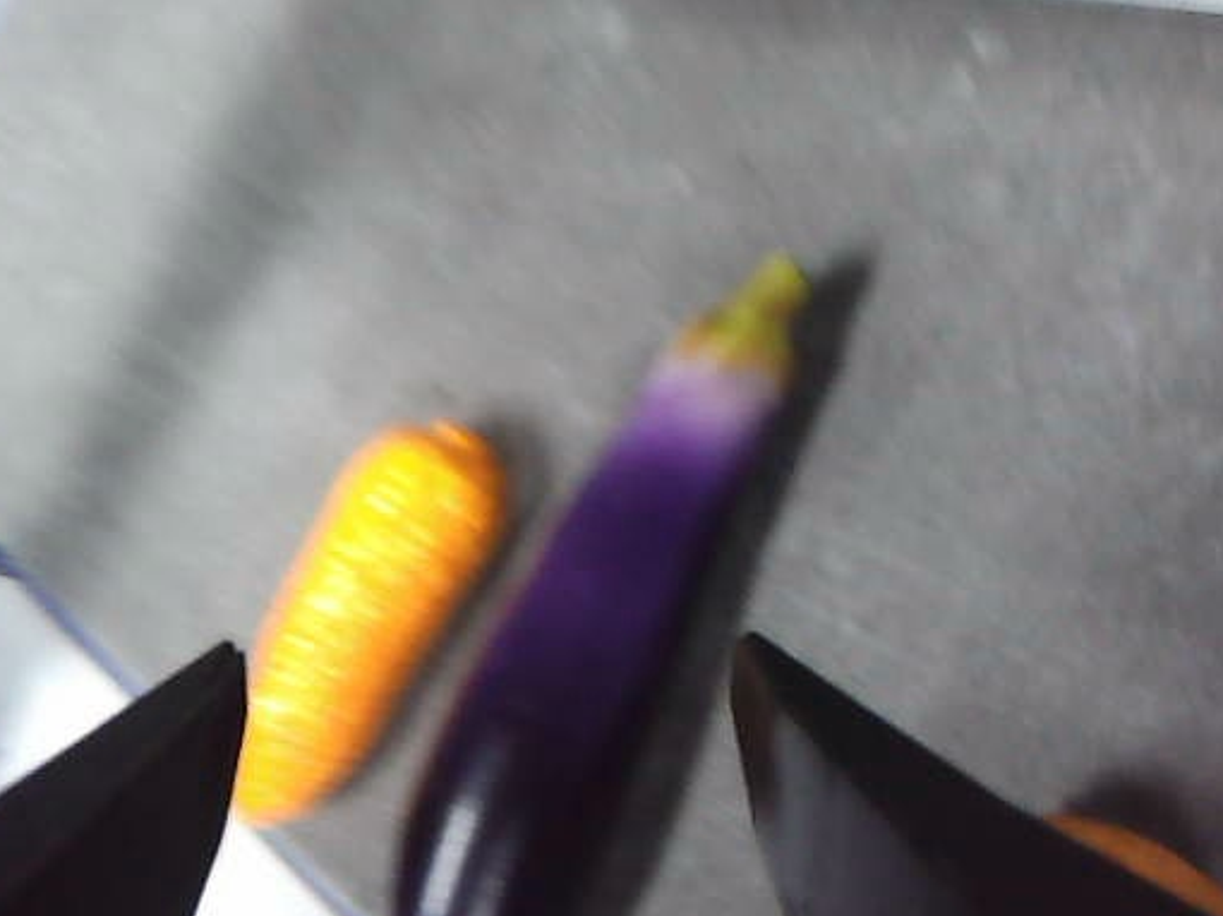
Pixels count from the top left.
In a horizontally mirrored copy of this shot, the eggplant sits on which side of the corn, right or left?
Left
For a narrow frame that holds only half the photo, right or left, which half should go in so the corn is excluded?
Right
